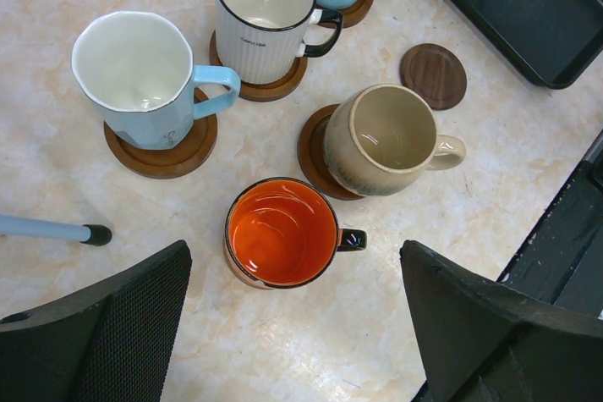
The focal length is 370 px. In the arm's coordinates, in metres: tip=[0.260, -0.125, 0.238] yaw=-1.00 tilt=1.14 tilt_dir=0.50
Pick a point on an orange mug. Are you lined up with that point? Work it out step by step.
Orange mug: pixel (285, 237)
Where the gripper would land, going straight down: (260, 279)
Offset right in the picture: about 0.023 m
Offset up in the picture: about 0.041 m
Picture right, in the arm's axes = (cos(yaw), sin(yaw)) = (cos(-1.00), sin(-1.00)) = (0.540, -0.841)
Picture up, in the arm's axes = (-sin(yaw), cos(yaw)) = (0.841, 0.540)
Move = offset right * picture right + offset up * picture up = 0.023 * (0.540, -0.841) + 0.041 * (0.841, 0.540) = (0.047, 0.003) m
New position = tip + move = (0.260, -0.125) + (0.047, 0.003) = (0.307, -0.122) m
Distance to move = sqrt(0.047^2 + 0.003^2) = 0.047 m
Lined up (within 0.02 m)? 0.047 >= 0.02, so no
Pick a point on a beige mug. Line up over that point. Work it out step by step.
Beige mug: pixel (385, 144)
Where the gripper would land, going straight down: (260, 279)
Offset right in the picture: about 0.122 m
Offset up in the picture: about 0.137 m
Picture right, in the arm's axes = (cos(yaw), sin(yaw)) = (cos(-1.00), sin(-1.00)) = (0.540, -0.841)
Picture up, in the arm's axes = (-sin(yaw), cos(yaw)) = (0.841, 0.540)
Move = offset right * picture right + offset up * picture up = 0.122 * (0.540, -0.841) + 0.137 * (0.841, 0.540) = (0.181, -0.029) m
New position = tip + move = (0.260, -0.125) + (0.181, -0.029) = (0.441, -0.154) m
Distance to move = sqrt(0.181^2 + (-0.029)^2) = 0.183 m
Lined up to begin with (within 0.02 m)? 0.183 >= 0.02, so no
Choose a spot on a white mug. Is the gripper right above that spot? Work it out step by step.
White mug: pixel (138, 75)
Where the gripper would land, going straight down: (260, 279)
Offset right in the picture: about -0.119 m
Offset up in the picture: about 0.176 m
Picture right, in the arm's axes = (cos(yaw), sin(yaw)) = (cos(-1.00), sin(-1.00)) = (0.540, -0.841)
Picture up, in the arm's axes = (-sin(yaw), cos(yaw)) = (0.841, 0.540)
Move = offset right * picture right + offset up * picture up = -0.119 * (0.540, -0.841) + 0.176 * (0.841, 0.540) = (0.084, 0.195) m
New position = tip + move = (0.260, -0.125) + (0.084, 0.195) = (0.344, 0.070) m
Distance to move = sqrt(0.084^2 + 0.195^2) = 0.212 m
Lined up (within 0.02 m)? 0.212 >= 0.02, so no
